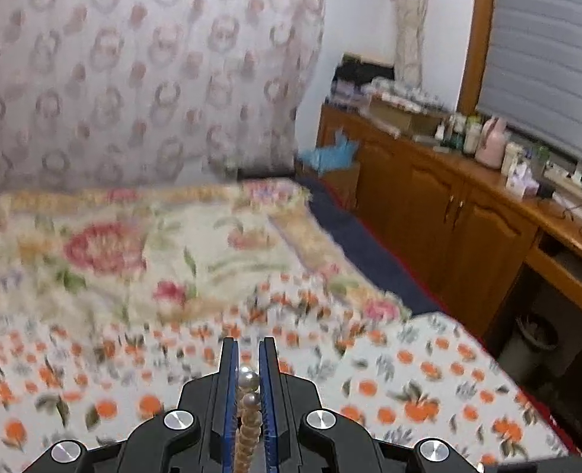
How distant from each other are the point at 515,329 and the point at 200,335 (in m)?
1.461

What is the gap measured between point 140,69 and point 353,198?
135.3 centimetres

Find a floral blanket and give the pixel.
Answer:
[130,258]

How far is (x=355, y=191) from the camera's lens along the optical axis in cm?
202.7

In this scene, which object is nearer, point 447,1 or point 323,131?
point 447,1

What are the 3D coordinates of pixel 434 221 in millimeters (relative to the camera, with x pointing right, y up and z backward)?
(655, 74, -1577)

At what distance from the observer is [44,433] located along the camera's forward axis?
9.29 inches

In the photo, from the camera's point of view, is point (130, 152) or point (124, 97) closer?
point (124, 97)

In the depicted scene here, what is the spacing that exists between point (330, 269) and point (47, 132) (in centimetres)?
159.7

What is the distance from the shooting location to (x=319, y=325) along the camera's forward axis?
71.1 cm

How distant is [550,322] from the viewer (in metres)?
1.392

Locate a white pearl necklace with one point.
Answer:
(241, 454)

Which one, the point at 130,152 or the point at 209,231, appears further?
the point at 130,152

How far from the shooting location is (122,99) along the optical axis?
1669mm

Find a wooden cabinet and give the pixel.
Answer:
(486, 223)

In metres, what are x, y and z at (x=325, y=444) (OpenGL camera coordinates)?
(0.008, -0.045, -0.070)

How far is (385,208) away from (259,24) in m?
1.217

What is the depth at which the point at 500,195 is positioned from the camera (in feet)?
4.152

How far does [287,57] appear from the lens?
6.358 feet

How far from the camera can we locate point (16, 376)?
1.364 feet
